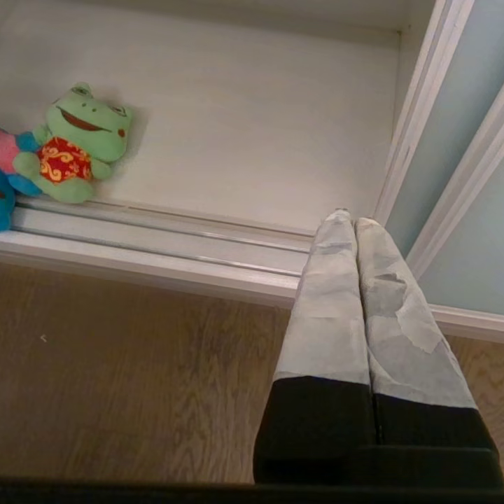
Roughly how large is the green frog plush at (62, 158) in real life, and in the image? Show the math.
True size ≈ 17.1 cm
Endpoints: (40, 189), (104, 102)
Size in the image = √((104 − 40)² + (189 − 102)²) = 108 px
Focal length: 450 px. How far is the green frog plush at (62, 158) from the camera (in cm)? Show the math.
Distance from the camera = focal length × true size ÷ size in the image = 450 × 17.1 ÷ 108 = 71.3 cm
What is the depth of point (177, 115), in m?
0.827
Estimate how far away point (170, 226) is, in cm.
75.2
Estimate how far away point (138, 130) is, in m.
0.808
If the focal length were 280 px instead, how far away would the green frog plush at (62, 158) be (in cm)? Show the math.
Distance from the camera = focal length × true size ÷ size in the image = 280 × 17.1 ÷ 108 = 44.3 cm
